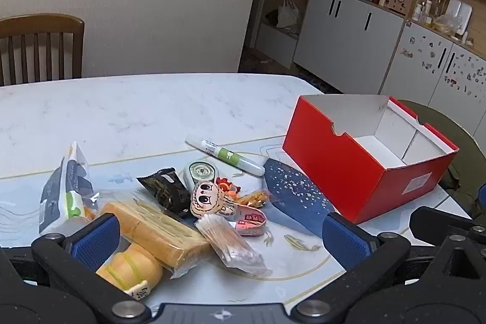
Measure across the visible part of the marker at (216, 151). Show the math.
Physical size: about 14.3 cm
Edge pixels: (186, 137), (264, 173)
Size in pixels = sqrt((264 - 186)^2 + (173 - 137)^2) = 86 px
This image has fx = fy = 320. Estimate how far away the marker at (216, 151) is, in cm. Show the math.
Depth = focal length * physical size / size in pixels = 320 * 14.3 / 86 = 53.2 cm
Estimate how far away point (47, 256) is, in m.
0.077
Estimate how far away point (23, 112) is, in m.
0.510
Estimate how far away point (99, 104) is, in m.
0.580
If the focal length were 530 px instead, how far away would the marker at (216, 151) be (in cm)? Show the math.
Depth = focal length * physical size / size in pixels = 530 * 14.3 / 86 = 88.1 cm
